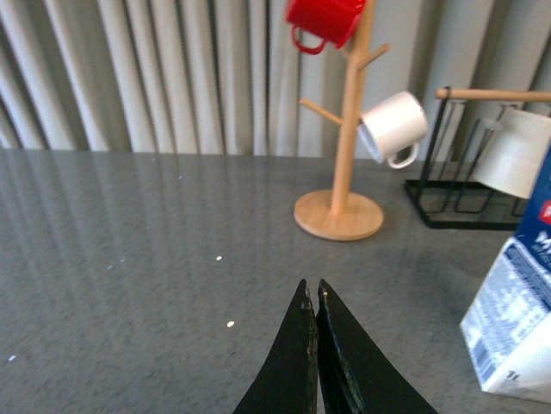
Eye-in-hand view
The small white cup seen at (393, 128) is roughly 8.7 cm across.
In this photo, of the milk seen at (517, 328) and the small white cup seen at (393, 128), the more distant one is the small white cup.
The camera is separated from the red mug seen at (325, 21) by 34.8 cm.
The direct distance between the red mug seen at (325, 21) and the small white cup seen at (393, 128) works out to 14.6 cm.
